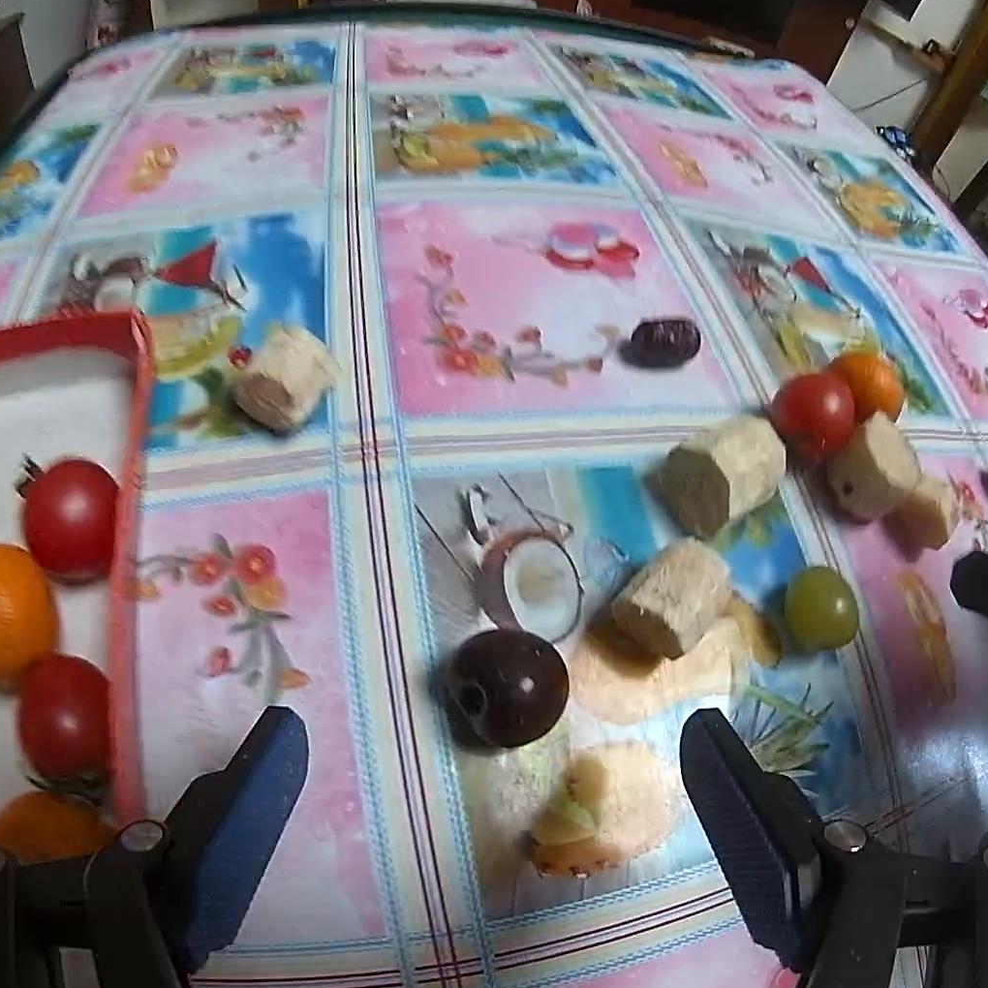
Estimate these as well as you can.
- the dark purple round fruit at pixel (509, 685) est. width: 2.6 centimeters
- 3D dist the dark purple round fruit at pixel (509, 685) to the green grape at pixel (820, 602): 9.5 centimeters
